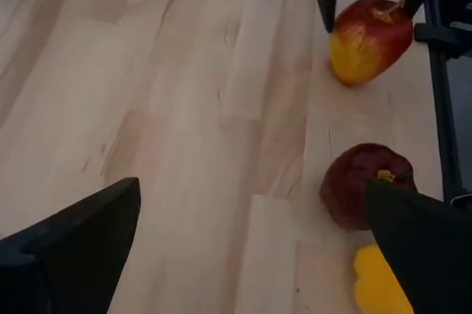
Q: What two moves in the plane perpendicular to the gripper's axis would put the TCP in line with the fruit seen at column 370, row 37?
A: 0.127 m to the right, 0.043 m up.
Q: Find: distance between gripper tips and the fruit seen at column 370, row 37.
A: Roughly 0.262 m.
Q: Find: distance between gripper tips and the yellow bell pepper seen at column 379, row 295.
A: Roughly 0.181 m.
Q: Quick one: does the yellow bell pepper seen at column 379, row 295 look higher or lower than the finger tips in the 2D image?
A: Lower.
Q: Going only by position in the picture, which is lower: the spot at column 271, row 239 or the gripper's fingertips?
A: The spot at column 271, row 239.
